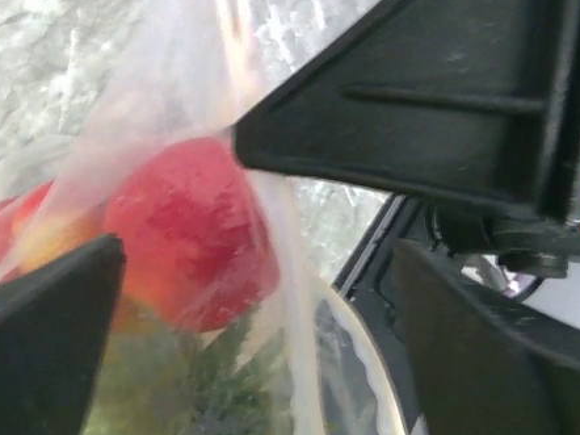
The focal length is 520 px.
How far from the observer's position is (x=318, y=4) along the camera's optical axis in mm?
421

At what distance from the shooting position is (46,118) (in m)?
0.318

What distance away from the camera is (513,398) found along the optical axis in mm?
77

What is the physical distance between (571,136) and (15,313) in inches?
4.27

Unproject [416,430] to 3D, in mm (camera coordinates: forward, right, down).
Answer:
(445, 107, 179)

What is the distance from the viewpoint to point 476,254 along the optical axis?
17.48 inches

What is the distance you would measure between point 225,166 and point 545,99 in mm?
107

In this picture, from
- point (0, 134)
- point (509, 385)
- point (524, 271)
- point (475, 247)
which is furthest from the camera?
point (475, 247)

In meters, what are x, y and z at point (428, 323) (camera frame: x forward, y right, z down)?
(0.119, 0.031, 0.024)

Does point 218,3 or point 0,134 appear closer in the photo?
point 0,134

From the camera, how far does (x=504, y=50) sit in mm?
112

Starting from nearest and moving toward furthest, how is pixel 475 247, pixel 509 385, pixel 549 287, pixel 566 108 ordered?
1. pixel 509 385
2. pixel 566 108
3. pixel 475 247
4. pixel 549 287

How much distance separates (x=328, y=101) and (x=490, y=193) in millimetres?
44

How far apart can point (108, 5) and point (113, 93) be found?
6.2 cm

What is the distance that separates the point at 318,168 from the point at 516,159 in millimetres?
47

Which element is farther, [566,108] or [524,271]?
[524,271]

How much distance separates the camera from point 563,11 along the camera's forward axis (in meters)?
0.099

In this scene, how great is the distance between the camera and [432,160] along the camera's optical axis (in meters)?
0.123

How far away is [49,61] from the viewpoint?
0.320 m

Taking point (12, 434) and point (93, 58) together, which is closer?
point (12, 434)

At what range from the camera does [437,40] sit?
11.7 cm

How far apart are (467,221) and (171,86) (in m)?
0.254

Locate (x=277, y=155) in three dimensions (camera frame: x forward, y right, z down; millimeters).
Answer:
(136, -3, -16)
